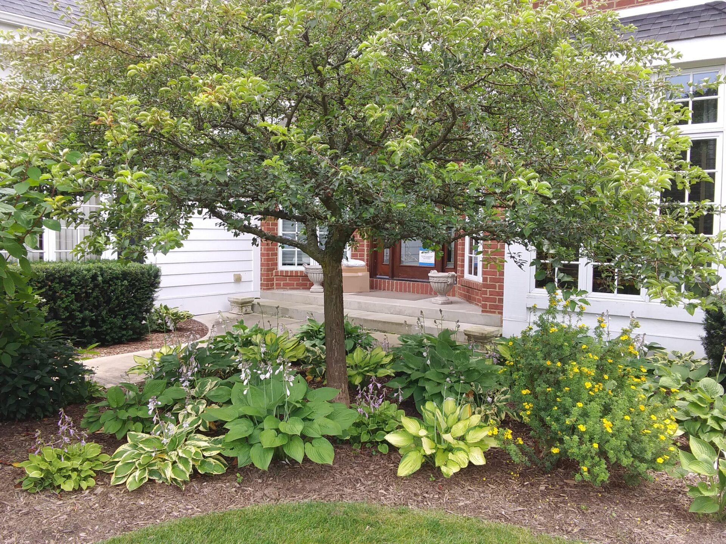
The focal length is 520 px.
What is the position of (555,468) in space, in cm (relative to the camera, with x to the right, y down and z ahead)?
(130, 133, 352)

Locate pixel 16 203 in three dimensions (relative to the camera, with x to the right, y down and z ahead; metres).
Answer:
(-1.90, -0.38, 2.85)

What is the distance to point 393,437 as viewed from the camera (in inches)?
134

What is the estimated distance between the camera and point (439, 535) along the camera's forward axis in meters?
2.71

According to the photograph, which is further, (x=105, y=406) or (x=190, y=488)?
(x=105, y=406)

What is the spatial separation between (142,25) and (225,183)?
1320 millimetres

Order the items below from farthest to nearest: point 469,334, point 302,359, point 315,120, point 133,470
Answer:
point 469,334, point 302,359, point 315,120, point 133,470

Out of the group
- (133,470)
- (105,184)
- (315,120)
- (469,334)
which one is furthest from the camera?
(469,334)

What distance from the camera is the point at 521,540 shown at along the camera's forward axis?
268cm

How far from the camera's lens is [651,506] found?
307 cm

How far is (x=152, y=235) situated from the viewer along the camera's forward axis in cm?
301

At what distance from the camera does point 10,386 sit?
13.0 feet

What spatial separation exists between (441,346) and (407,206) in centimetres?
172

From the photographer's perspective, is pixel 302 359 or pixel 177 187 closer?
pixel 177 187

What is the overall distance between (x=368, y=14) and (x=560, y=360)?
2593 mm

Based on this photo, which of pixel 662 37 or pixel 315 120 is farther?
pixel 662 37

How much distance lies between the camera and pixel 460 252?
9.24 meters

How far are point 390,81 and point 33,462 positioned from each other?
329 centimetres

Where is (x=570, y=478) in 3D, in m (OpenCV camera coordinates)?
(1.36, 1.35, 3.39)

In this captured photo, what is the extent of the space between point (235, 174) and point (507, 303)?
4619 mm

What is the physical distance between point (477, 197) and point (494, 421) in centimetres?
158

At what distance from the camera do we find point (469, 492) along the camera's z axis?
3.19 meters

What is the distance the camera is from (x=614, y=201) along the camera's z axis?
2547 millimetres
